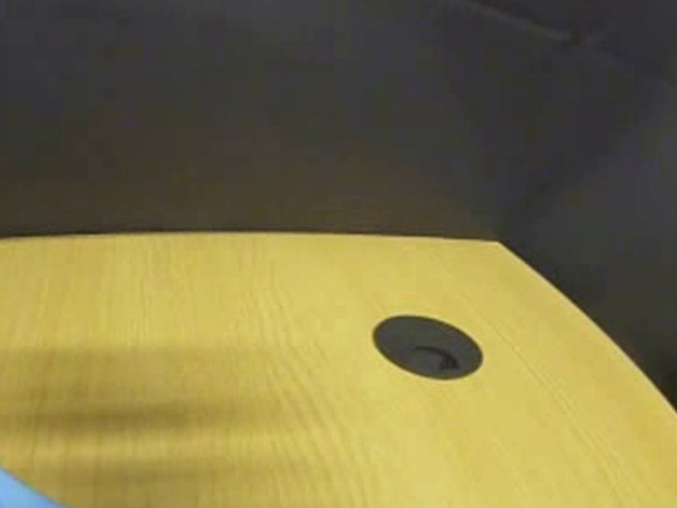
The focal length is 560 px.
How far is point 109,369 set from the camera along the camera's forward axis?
0.736 ft

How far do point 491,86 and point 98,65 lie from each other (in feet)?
0.866

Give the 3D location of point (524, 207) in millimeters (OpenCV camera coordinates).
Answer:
(168, -51, 466)

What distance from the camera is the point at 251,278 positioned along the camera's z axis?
32.8 centimetres

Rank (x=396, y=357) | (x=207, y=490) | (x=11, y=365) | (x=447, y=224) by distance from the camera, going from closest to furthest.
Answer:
(x=207, y=490) → (x=11, y=365) → (x=396, y=357) → (x=447, y=224)

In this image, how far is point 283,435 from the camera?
214mm

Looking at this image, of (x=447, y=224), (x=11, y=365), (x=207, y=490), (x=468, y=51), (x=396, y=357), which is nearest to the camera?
(x=207, y=490)

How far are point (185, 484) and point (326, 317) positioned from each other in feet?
0.488

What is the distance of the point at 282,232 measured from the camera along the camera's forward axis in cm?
40.1

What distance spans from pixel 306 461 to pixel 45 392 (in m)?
0.117

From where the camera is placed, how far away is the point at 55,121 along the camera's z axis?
0.904ft

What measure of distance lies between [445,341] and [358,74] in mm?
187

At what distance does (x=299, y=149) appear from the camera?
13.97 inches

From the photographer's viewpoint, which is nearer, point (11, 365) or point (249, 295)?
point (11, 365)

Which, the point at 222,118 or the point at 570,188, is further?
the point at 570,188

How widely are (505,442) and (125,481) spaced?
178mm

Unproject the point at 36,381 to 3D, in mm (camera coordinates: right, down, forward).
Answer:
(-130, 62, 204)

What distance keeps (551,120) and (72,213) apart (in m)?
0.374

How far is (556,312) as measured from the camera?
392 mm

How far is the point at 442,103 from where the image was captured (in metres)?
0.369

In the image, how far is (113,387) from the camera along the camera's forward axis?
0.703 ft

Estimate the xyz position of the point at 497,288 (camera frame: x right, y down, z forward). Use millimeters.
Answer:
(121, 24, 399)
